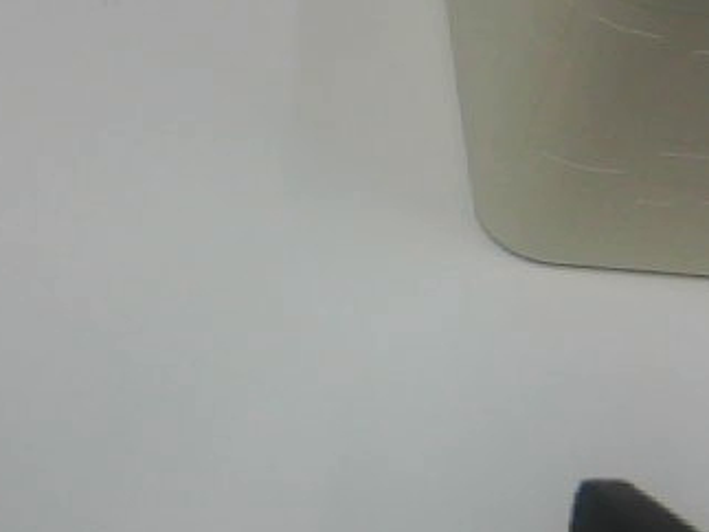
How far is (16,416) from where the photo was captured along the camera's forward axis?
39.1cm

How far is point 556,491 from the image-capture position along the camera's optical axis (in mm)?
407

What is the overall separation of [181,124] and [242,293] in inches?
4.04

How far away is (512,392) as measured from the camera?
1.421 feet

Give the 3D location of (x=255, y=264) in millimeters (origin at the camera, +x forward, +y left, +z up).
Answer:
(455, 41, 0)

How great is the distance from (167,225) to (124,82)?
0.307ft

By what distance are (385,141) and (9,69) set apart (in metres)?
0.181

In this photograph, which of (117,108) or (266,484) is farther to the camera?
(117,108)

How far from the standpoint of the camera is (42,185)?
18.32 inches

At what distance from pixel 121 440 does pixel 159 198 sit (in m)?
0.122

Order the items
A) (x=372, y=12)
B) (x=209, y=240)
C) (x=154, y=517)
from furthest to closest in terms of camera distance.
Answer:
1. (x=372, y=12)
2. (x=209, y=240)
3. (x=154, y=517)

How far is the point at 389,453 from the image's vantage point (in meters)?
0.406

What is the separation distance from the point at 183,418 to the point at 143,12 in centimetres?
24.3

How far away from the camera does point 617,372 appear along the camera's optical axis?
0.448 meters

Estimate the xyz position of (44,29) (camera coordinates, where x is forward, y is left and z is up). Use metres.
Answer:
(0.532, 0.152, 0.117)

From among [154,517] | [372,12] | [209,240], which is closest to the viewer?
[154,517]

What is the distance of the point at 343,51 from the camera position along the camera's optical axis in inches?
21.80

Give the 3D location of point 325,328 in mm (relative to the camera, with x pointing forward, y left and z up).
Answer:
(439, 11, -25)

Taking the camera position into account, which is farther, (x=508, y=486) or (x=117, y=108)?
(x=117, y=108)

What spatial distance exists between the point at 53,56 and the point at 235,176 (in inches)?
4.55

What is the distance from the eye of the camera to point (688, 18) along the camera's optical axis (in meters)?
0.373

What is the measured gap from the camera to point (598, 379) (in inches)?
17.47

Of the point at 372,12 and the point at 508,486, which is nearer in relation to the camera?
the point at 508,486
